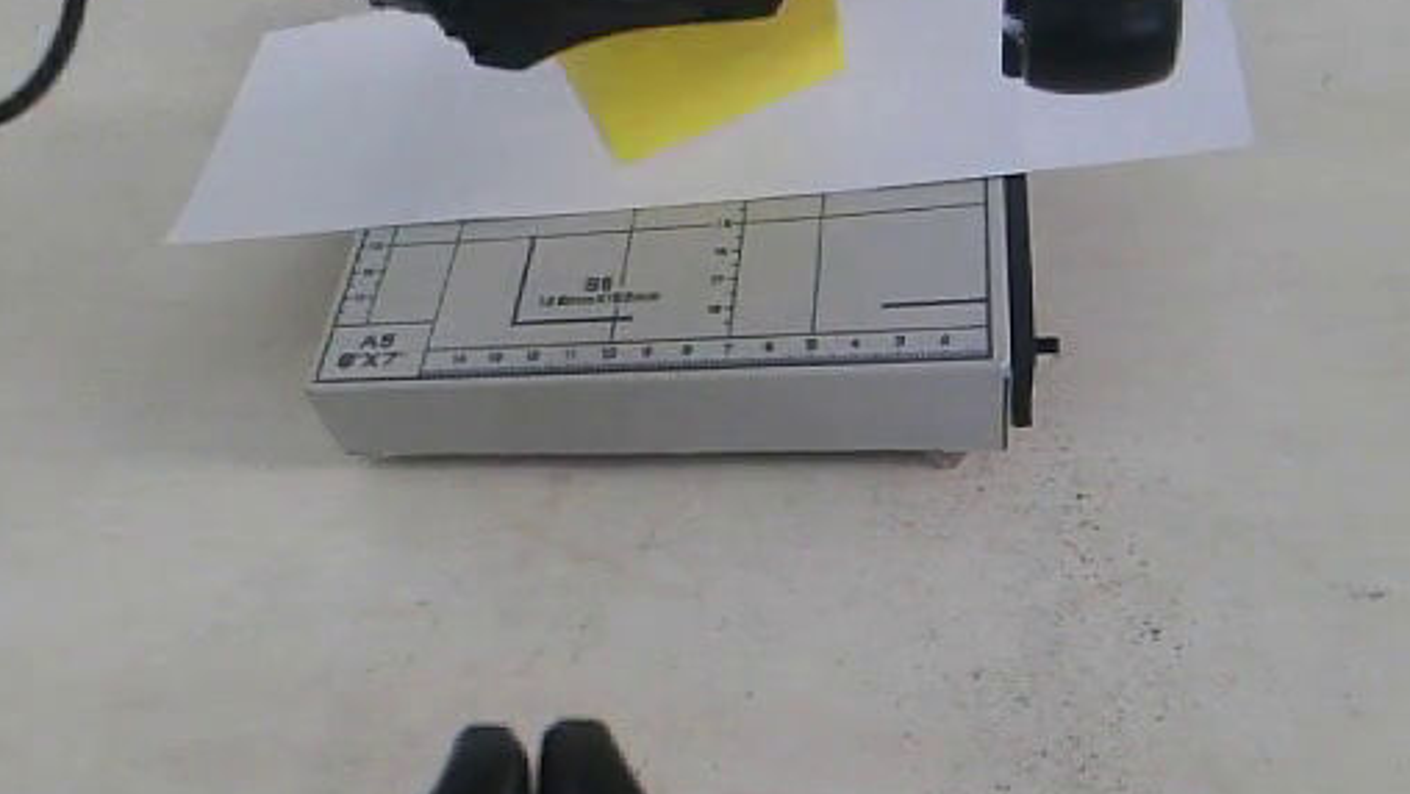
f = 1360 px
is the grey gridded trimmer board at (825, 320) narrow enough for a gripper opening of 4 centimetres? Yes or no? No
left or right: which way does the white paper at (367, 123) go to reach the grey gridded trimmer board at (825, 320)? Right
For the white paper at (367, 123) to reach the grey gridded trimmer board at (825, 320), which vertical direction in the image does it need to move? Down
